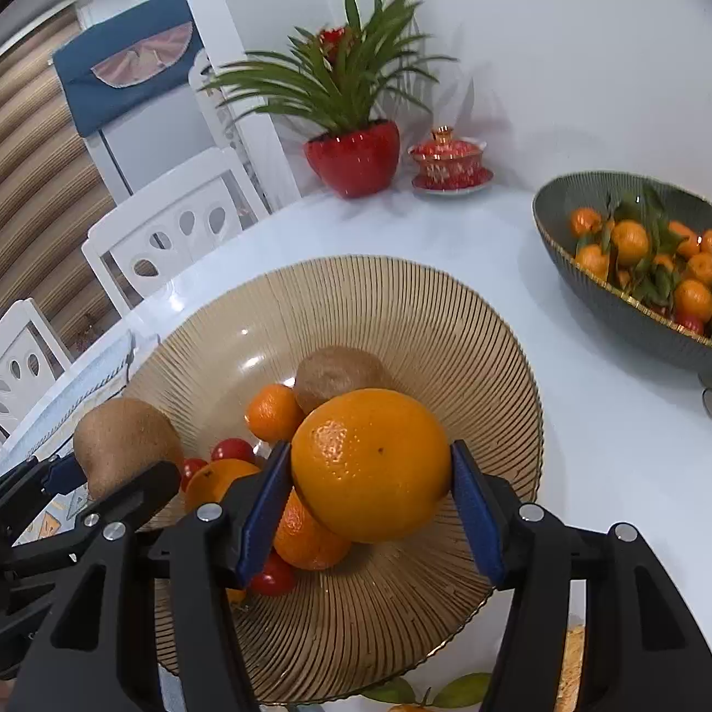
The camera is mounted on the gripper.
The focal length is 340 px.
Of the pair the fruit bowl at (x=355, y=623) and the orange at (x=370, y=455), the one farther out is the fruit bowl.
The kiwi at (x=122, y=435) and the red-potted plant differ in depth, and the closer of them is the kiwi.
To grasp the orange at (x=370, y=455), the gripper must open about 2.0 inches.
